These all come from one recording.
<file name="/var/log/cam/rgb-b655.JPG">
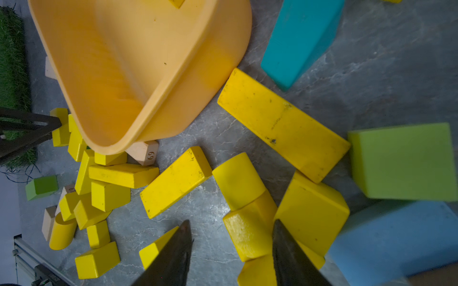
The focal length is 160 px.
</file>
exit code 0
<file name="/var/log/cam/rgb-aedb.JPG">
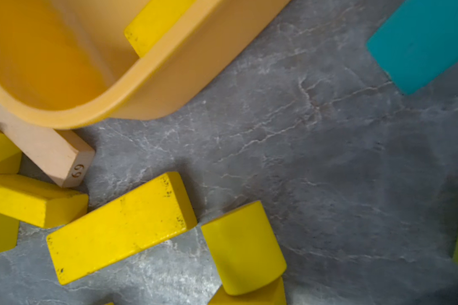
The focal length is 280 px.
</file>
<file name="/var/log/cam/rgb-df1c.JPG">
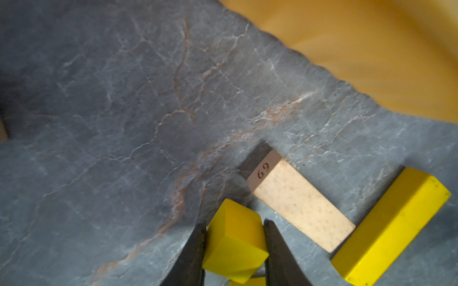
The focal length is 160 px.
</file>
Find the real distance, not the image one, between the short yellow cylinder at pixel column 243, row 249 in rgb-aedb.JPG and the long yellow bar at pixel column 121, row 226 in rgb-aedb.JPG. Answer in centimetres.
Best guess: 7.1 centimeters.
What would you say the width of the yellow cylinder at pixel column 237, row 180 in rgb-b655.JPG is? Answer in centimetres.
I'd put it at 2.8 centimeters.
